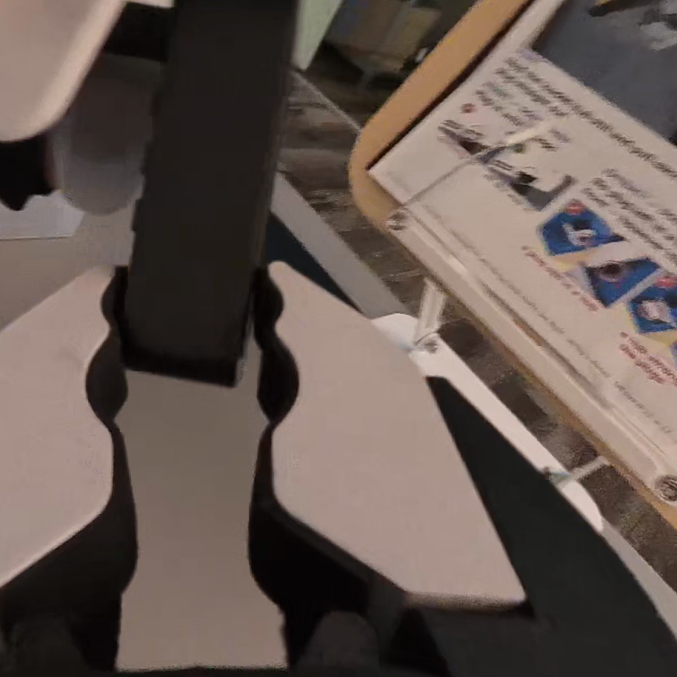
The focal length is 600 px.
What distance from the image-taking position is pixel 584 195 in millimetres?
357

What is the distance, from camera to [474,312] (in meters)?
0.364

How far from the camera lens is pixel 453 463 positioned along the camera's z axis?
8.5 cm

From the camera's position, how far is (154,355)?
4.42 inches

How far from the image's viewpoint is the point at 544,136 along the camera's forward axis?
367 mm

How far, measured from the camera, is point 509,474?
0.085 m

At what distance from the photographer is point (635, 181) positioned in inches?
13.73

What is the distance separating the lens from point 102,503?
0.229ft

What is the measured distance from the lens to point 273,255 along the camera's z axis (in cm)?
54.7
